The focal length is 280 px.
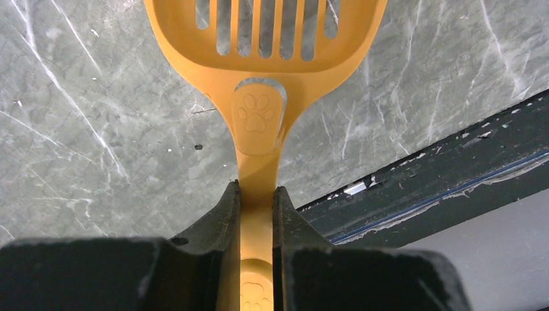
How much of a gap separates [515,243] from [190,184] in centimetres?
38.1

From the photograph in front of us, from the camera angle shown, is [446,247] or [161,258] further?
[446,247]

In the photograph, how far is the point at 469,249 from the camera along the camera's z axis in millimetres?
330

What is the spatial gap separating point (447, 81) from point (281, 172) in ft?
0.463

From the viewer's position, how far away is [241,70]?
0.392 feet

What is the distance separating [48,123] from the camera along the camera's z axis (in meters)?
0.194

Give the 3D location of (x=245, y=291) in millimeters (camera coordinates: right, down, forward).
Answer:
(-15, 72, 148)

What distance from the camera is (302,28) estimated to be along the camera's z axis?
0.434ft

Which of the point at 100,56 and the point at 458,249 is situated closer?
the point at 100,56

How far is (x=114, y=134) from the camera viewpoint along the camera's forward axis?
204 millimetres

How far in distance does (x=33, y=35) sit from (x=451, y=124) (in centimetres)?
29.3

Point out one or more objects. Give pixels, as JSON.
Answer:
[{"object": "orange slotted plastic scoop", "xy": [271, 39]}]

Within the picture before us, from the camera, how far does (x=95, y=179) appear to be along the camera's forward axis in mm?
227

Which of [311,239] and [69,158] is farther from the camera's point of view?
[69,158]

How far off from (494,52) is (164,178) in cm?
26.1

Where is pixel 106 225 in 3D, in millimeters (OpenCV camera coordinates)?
(-157, 64, 260)

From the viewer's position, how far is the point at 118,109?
19.2cm

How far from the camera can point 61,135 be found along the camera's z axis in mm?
201
